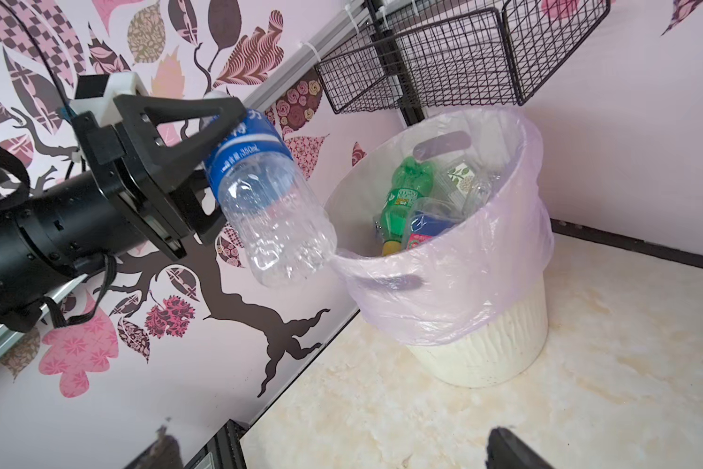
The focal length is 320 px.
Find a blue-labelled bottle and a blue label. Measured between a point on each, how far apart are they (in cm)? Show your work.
Blue-labelled bottle: pixel (272, 210), depth ~ 20.5 cm
Blue label: pixel (253, 137), depth ~ 22.1 cm
Difference across the image ~ 5.2 cm
Depth difference = 22.1 - 20.5 = 1.6 cm
Distance = sqrt(difference across the image**2 + depth difference**2) = sqrt(5.2**2 + 1.6**2) = 5.4 cm
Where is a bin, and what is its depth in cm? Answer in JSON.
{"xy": [454, 294], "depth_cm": 30.0}
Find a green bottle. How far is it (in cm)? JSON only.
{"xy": [413, 177], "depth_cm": 46.2}
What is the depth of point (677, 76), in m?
0.36
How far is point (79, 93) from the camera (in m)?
0.24
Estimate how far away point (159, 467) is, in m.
0.08
